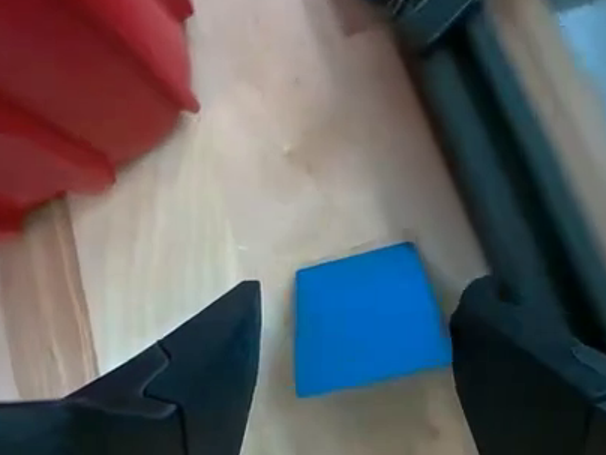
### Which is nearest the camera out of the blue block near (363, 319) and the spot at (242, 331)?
The spot at (242, 331), by the look of it.

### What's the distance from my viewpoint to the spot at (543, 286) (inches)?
Estimated at 4.3 inches.

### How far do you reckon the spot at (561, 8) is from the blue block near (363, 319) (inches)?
Around 3.9 inches, point to point.

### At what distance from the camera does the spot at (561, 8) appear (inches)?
The spot at (561, 8) sits about 5.0 inches away.

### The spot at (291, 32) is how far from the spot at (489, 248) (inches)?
My estimate is 3.4 inches.

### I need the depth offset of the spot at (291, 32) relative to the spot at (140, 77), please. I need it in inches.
by 1.3 inches

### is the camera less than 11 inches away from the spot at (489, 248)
Yes.

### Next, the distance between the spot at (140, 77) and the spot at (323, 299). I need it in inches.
About 2.6 inches, straight-line.

